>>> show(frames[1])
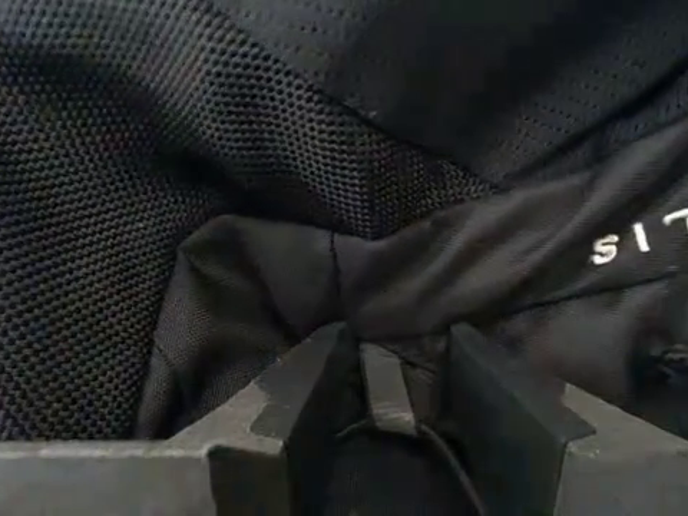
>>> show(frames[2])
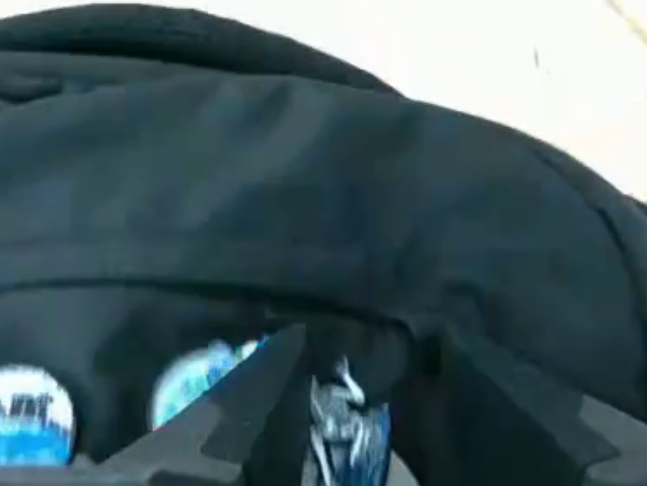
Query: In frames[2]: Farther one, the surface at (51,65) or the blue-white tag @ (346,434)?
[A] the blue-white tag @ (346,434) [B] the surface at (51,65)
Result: [B] the surface at (51,65)
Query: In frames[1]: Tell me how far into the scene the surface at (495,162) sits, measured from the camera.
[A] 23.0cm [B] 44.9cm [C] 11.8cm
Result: [C] 11.8cm
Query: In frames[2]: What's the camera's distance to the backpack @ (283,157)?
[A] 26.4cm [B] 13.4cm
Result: [B] 13.4cm
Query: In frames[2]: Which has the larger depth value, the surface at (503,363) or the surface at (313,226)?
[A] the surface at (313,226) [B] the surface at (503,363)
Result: [A] the surface at (313,226)
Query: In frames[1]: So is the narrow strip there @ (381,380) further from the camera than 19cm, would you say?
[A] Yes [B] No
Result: [B] No
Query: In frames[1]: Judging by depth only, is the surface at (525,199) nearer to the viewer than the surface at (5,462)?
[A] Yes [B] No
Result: [B] No
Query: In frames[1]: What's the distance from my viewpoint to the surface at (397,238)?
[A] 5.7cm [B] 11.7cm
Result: [B] 11.7cm
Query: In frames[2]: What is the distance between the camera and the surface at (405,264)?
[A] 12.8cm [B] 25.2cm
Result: [A] 12.8cm
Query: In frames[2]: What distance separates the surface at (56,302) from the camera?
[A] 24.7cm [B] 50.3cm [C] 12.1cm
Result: [C] 12.1cm
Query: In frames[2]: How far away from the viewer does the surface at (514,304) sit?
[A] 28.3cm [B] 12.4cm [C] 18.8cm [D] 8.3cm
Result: [B] 12.4cm
